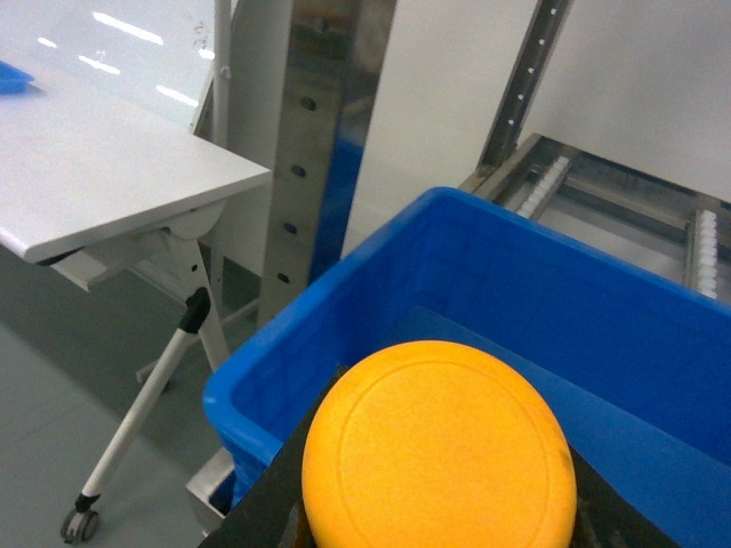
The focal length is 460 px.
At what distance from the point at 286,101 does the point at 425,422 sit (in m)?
0.296

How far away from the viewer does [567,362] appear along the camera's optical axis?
0.481m

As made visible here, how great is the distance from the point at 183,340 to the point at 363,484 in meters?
1.033

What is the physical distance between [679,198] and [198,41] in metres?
1.090

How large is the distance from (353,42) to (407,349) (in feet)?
0.862

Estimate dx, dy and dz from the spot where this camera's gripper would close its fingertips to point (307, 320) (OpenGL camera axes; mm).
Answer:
(-53, -3, -209)

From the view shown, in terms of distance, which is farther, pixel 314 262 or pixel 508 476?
pixel 314 262

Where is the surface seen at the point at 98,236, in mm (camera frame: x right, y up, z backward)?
(-415, 68, -690)

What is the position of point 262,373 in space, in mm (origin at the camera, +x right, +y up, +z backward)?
(-68, -56, -280)

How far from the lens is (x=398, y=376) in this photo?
72 millimetres

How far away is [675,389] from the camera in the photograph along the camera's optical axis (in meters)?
0.434

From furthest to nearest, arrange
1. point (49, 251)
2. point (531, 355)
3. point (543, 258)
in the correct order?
point (49, 251) > point (531, 355) > point (543, 258)

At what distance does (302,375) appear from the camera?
0.334 m

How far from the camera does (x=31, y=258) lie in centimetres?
61.0

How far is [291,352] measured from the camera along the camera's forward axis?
30.5 cm

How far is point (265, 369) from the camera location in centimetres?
28.1

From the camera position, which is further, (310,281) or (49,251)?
(49,251)

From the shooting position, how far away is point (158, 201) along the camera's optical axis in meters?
0.770

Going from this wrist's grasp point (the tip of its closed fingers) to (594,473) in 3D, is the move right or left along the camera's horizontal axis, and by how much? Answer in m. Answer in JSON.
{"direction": "right", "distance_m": 0.024}

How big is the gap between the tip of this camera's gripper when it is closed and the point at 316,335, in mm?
237

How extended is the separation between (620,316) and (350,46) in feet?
1.102

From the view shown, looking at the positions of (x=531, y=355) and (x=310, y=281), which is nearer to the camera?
(x=310, y=281)

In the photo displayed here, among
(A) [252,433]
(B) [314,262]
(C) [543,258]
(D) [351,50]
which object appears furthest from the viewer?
(C) [543,258]

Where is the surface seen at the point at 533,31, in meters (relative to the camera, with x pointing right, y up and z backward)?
(0.280, 0.436, -0.789)

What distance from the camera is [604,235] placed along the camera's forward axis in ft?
3.262

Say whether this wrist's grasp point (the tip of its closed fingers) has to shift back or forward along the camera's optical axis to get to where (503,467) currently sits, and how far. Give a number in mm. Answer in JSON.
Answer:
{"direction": "back", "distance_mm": 39}

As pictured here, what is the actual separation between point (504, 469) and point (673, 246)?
1.062 meters
